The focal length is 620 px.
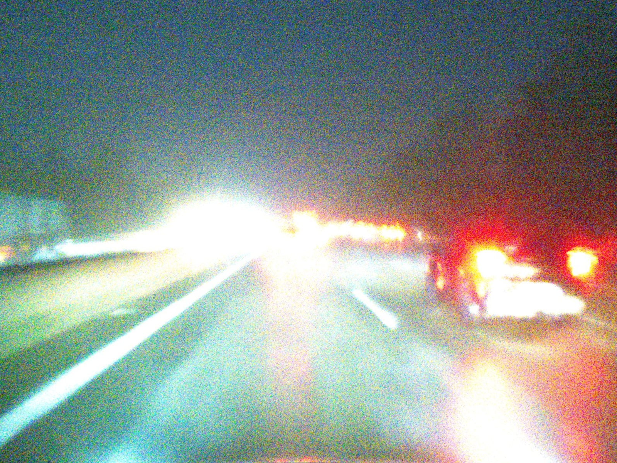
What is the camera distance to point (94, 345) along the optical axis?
326 inches

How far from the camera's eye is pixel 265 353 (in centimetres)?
806

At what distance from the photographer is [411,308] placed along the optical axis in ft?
42.2

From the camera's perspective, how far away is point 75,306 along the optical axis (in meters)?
10.2

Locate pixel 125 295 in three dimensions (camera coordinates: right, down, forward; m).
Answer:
(-3.80, 1.27, 12.88)

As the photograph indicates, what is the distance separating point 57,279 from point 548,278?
23.4ft

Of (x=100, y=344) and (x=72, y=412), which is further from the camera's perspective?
(x=100, y=344)

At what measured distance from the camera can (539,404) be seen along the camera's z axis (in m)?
5.69

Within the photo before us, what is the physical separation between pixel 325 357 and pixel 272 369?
1.04 m

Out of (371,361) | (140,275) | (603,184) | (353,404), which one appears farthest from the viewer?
(603,184)

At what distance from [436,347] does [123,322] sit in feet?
17.0

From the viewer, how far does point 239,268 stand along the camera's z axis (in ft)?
83.6

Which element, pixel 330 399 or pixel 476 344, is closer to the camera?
pixel 330 399

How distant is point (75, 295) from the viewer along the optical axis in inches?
400

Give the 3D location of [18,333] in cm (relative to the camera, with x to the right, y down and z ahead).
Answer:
(-369, 124, 791)

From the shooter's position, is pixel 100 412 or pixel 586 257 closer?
pixel 100 412

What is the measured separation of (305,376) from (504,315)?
3.29m

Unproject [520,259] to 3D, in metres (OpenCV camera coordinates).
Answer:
(2.84, 0.36, 8.35)

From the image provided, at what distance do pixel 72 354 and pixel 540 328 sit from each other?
5942 mm

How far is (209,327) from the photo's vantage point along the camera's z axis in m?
9.80

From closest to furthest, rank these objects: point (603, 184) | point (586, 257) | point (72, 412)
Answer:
1. point (72, 412)
2. point (586, 257)
3. point (603, 184)

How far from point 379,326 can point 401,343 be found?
1.66 meters

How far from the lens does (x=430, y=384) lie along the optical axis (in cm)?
645
